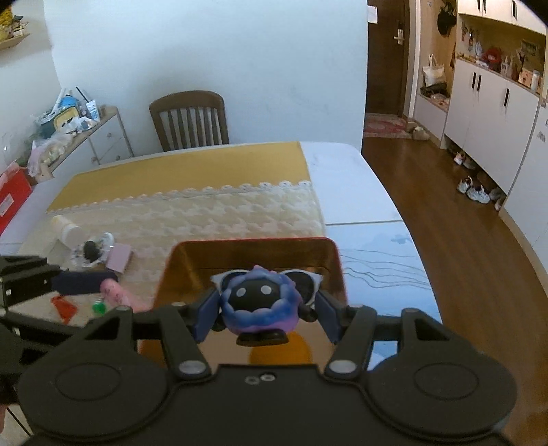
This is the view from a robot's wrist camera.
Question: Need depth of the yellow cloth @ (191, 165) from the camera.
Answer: Roughly 52.2 cm.

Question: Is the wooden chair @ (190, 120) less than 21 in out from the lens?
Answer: No.

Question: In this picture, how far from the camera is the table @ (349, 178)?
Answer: Roughly 44.7 cm.

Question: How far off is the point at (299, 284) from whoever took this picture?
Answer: Roughly 26.8 cm.

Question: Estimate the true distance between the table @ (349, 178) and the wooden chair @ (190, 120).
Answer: Roughly 96.8 cm.

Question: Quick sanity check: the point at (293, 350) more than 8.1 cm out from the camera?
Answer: Yes.

